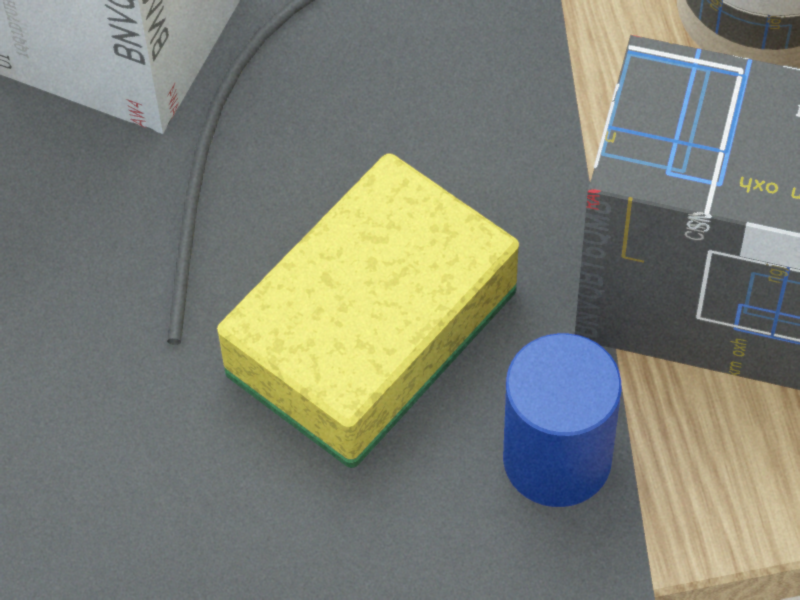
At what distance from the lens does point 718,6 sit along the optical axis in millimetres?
903

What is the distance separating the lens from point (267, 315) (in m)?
0.838

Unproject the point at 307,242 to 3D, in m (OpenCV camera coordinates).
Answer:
(-0.032, -0.020, 0.852)

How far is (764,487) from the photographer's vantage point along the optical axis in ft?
2.763

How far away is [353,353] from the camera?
830 millimetres

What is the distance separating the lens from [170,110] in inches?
35.99

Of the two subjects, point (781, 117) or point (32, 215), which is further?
point (32, 215)

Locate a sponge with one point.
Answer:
[369, 309]

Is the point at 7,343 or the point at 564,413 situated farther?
the point at 7,343

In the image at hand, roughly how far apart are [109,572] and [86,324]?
9.6cm

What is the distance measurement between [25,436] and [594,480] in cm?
19.8

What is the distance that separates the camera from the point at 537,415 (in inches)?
31.23

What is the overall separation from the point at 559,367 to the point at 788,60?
18.7 centimetres

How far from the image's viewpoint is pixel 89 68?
897 mm

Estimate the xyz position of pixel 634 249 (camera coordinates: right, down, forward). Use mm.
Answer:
(77, -17, 807)

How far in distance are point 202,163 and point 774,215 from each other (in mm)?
230

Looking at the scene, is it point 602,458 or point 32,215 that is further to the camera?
point 32,215

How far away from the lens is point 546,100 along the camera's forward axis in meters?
0.921
